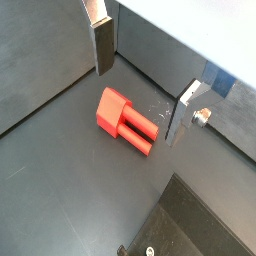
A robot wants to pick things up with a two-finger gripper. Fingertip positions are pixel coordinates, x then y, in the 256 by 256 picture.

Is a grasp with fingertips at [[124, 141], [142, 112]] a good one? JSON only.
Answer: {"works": true}

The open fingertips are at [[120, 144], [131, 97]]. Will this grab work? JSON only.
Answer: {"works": true}

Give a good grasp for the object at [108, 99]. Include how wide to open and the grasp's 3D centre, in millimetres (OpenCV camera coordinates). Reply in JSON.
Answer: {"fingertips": [[119, 140], [136, 104]], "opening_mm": 67, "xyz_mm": [6, -10, 270]}

